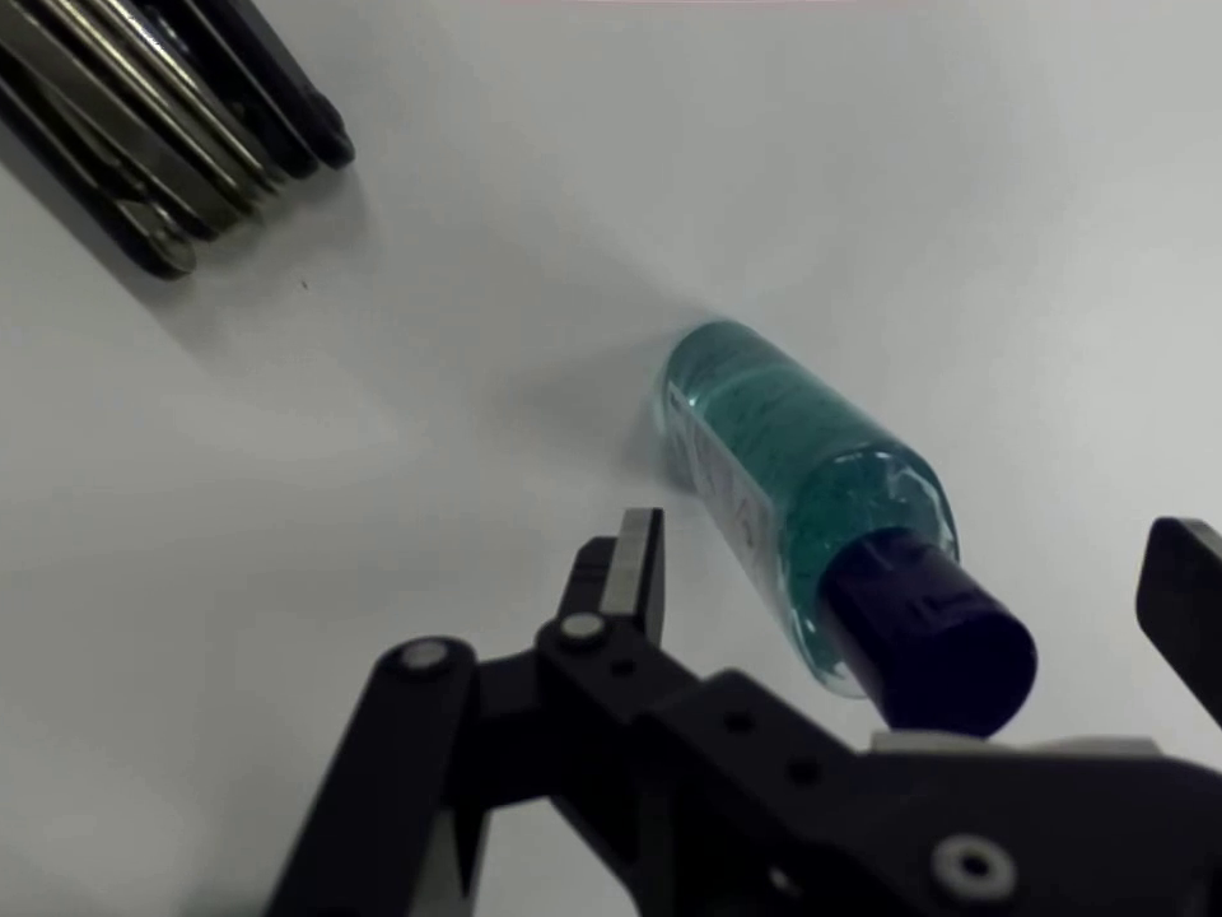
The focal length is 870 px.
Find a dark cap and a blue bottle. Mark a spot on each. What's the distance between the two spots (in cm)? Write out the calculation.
Dark cap: pixel (936, 647), depth ≈ 11.8 cm
Blue bottle: pixel (822, 494), depth ≈ 13.8 cm
Offset across the image ≈ 2.4 cm
Depth offset = 13.8 − 11.8 = 2.0 cm
Total distance = √(offset across the image² + depth offset²) = √(2.4² + 2.0²) = 3.1 cm
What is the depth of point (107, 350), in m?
0.179
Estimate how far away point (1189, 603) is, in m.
0.147
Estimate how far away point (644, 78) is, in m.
0.186
